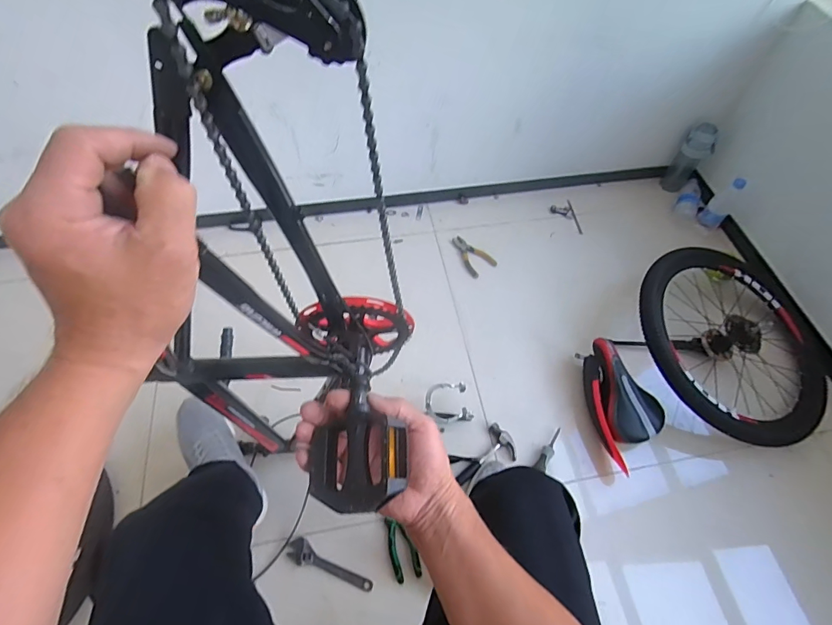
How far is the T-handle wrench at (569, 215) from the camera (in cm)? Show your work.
Opposite edges: (567, 200), (580, 234)
True size parallel to the image plane ~ 12.2 cm
Apparent size = sqrt((580 - 567)**2 + (234 - 200)**2) = 36 px
Focal length ~ 430 px
Distance from the camera = focal length * true size / apparent size = 430 * 12.2 / 36 = 145.7 cm
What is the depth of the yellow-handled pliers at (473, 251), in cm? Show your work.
Opposite edges: (453, 237), (477, 277)
True size parallel to the image plane ~ 14.4 cm
Apparent size = sqrt((477 - 453)**2 + (277 - 237)**2) = 47 px
Distance from the camera = focal length * true size / apparent size = 430 * 14.4 / 47 = 131.7 cm
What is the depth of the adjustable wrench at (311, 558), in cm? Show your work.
Opposite edges: (290, 542), (367, 592)
True size parallel to the image plane ~ 19.2 cm
Apparent size = sqrt((367 - 290)**2 + (592 - 542)**2) = 92 px
Distance from the camera = focal length * true size / apparent size = 430 * 19.2 / 92 = 89.7 cm
